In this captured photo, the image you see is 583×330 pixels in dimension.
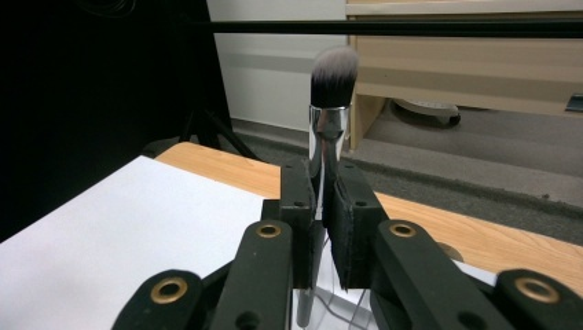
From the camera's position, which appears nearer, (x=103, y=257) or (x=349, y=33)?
(x=103, y=257)

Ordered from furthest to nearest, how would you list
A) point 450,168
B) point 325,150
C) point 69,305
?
1. point 450,168
2. point 69,305
3. point 325,150

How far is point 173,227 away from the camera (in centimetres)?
42.1

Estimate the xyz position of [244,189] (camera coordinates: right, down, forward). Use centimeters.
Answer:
(-7.8, 4.1, 50.3)

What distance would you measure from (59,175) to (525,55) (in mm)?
1722

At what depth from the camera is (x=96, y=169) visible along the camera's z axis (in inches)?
47.41

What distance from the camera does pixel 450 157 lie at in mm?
1489

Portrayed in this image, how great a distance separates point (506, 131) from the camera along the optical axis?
1627 mm

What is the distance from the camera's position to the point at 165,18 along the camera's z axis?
1.262m

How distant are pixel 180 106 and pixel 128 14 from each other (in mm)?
458

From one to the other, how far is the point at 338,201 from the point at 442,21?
92.7 centimetres

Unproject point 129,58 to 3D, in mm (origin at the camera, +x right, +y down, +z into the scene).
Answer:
(-666, -440, 1229)

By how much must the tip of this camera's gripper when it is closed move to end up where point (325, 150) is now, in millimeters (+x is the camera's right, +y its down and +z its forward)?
(1, -11, -27)

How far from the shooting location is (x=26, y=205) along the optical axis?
1.003 m

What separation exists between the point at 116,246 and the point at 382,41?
1.218m

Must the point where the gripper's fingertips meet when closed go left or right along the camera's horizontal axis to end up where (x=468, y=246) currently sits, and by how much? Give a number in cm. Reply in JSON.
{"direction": "right", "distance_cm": 20.9}

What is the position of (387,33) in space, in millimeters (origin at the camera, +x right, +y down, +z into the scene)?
(287, -391, 889)

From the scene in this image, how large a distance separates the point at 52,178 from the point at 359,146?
137.7cm

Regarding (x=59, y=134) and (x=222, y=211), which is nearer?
(x=222, y=211)

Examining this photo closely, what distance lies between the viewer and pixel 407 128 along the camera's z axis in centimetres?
175.4

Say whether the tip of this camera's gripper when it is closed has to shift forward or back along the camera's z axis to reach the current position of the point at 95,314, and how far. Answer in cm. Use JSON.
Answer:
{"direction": "forward", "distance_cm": 21.2}

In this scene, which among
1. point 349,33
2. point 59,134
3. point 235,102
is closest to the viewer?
point 349,33

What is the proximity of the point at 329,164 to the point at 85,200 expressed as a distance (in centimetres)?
54.0

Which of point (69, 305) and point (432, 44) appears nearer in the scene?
point (69, 305)

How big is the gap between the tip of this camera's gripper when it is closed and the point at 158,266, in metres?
0.331

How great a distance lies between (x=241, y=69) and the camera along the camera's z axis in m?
1.643

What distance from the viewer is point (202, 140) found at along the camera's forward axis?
1.665m
